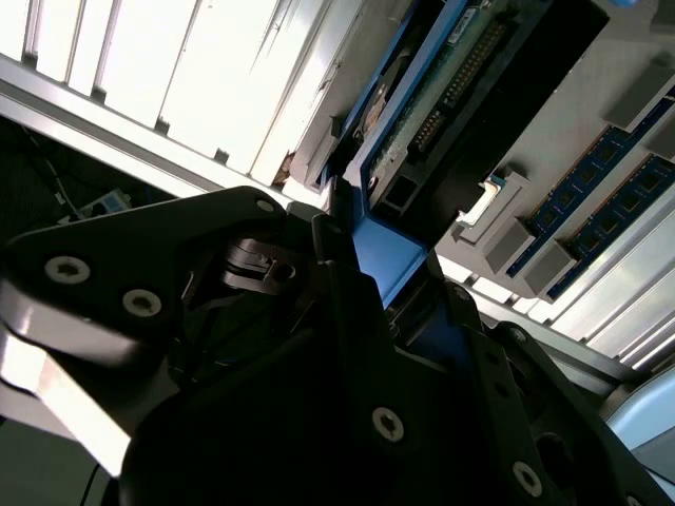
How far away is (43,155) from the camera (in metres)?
1.101

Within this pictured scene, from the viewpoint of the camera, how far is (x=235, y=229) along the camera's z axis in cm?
9.8

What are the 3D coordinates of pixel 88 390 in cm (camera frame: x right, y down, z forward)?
(-3.7, 2.1, 6.2)

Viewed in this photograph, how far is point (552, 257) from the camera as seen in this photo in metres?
0.283

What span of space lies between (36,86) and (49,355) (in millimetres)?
252

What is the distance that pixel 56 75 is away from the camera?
0.795 feet

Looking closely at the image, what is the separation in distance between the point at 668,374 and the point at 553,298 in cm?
13.6

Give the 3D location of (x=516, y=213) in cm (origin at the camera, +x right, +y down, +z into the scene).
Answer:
(12.0, -2.5, 27.7)

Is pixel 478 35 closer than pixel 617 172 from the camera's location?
Yes

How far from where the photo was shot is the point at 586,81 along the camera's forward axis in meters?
0.236

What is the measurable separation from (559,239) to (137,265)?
286 millimetres

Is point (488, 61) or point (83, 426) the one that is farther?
point (488, 61)

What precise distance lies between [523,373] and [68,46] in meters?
0.281

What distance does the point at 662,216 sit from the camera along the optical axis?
0.930 feet

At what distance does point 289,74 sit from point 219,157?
7.0 centimetres

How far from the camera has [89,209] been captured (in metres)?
1.175

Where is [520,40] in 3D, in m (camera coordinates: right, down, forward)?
(0.041, -0.047, 0.093)

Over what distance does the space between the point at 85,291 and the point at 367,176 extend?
89 mm

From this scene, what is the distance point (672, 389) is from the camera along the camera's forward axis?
1.051ft

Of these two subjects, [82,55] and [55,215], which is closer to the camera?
[82,55]

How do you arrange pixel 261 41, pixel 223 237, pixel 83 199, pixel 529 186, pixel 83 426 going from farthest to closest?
pixel 83 199, pixel 529 186, pixel 261 41, pixel 223 237, pixel 83 426

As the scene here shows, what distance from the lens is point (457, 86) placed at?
0.342 ft

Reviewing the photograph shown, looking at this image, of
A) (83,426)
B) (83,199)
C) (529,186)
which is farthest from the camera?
(83,199)
